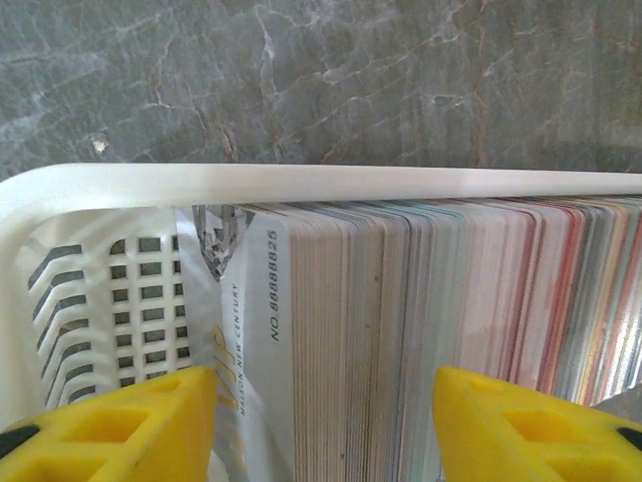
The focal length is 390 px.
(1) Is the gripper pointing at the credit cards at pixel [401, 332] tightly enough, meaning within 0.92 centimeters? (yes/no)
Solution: no
